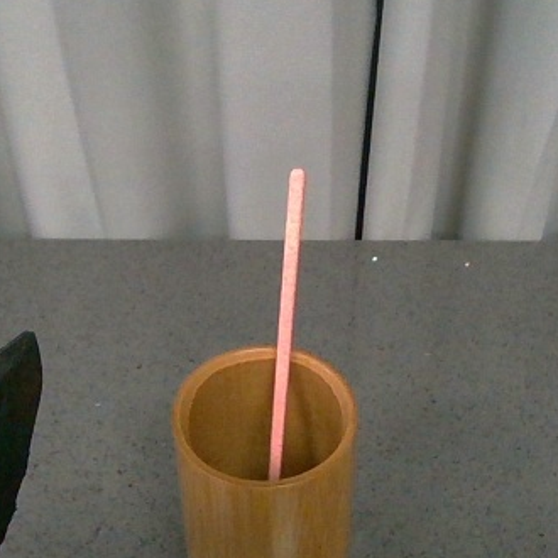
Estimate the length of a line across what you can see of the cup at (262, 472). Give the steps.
True size ≈ 7.1 cm
Opposite edges: (180, 472), (352, 472)
Size in pixels = 352 - 180 = 172 px
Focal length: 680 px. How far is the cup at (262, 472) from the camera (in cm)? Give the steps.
Depth = focal length * true size / size in pixels = 680 * 7.1 / 172 = 28.1 cm
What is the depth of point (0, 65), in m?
0.58
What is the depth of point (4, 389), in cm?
8.6
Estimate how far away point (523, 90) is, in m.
0.58
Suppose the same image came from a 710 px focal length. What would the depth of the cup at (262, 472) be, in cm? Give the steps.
Depth = focal length * true size / size in pixels = 710 * 7.1 / 172 = 29.3 cm
